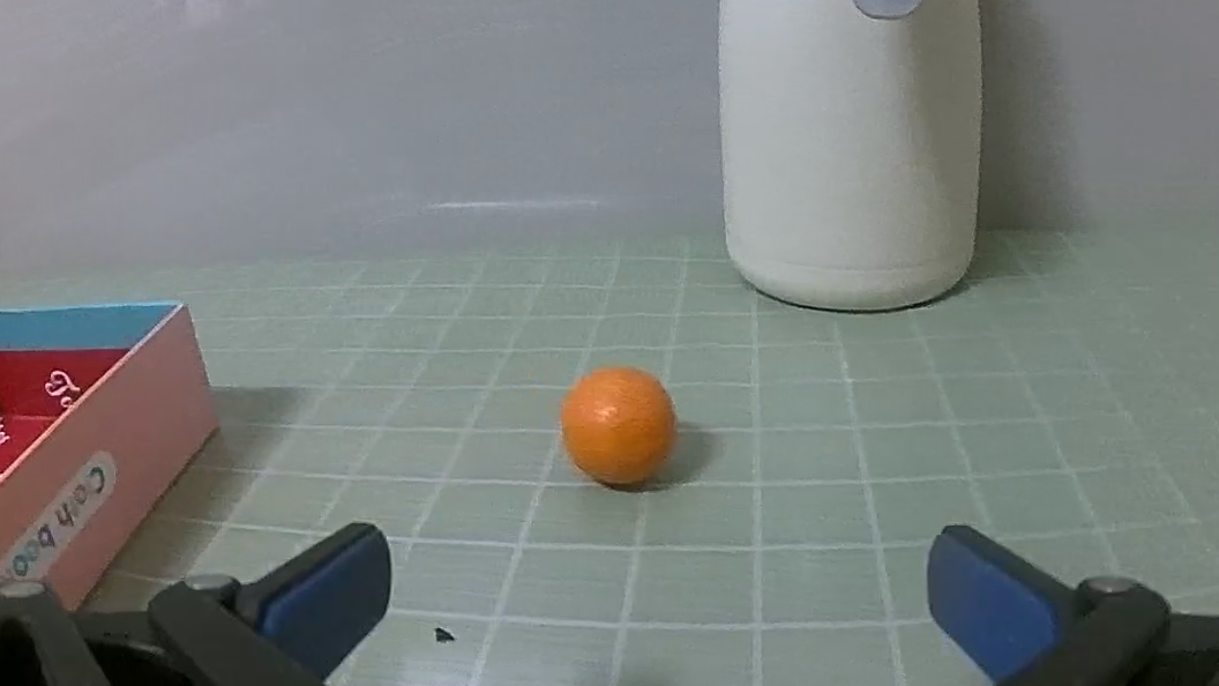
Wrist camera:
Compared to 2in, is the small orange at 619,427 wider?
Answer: No
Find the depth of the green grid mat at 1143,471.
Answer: 0.269m, roughly.
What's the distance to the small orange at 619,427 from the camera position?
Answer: Approximately 0.274m.
